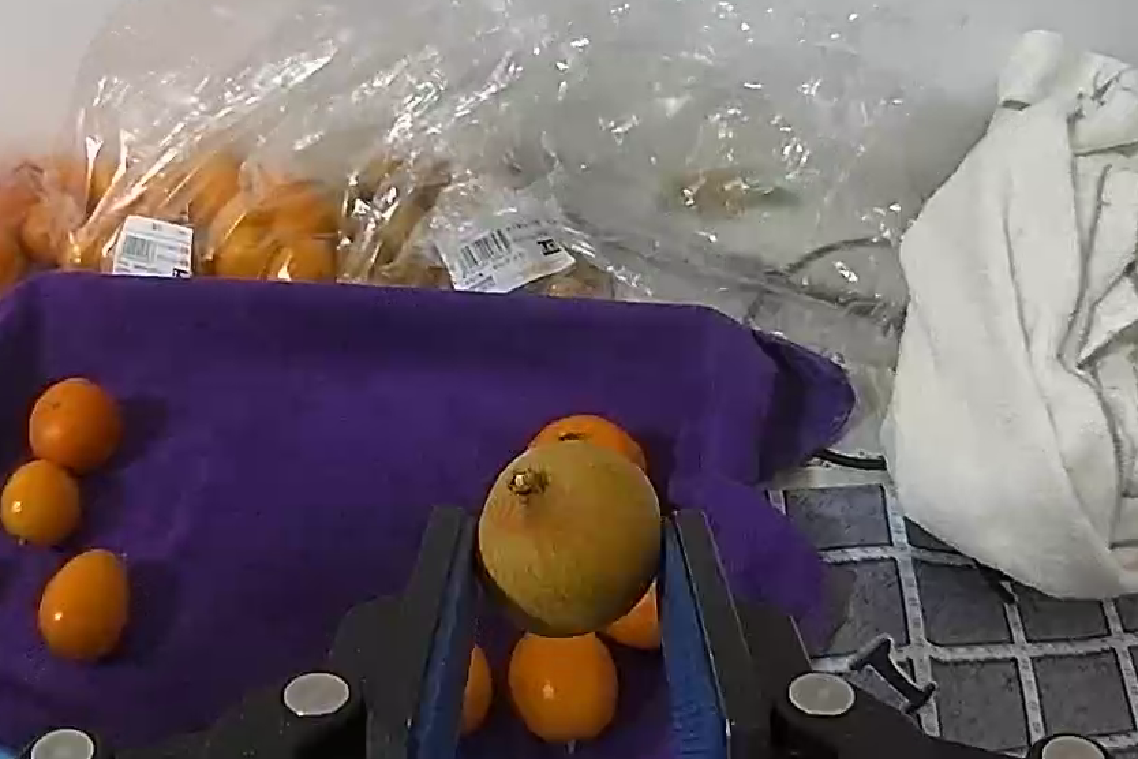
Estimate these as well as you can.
Operator: Which side of the frame should the arm head for if it wants to touch the purple towel at (296, 425): left or right?
Robot: left
Operator: In the picture, is moving to the purple towel at (296, 425) from the centre a move away from or towards the right edge?
Robot: away from
